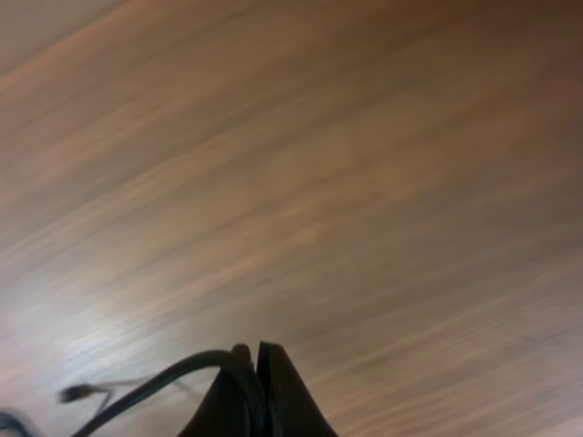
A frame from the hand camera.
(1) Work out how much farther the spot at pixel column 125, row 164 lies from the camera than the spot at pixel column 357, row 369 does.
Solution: 0.074 m
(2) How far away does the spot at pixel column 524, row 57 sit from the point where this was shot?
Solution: 0.401 m
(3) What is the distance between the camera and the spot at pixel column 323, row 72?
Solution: 0.427 m
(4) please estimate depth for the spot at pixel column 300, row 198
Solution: 0.402 m
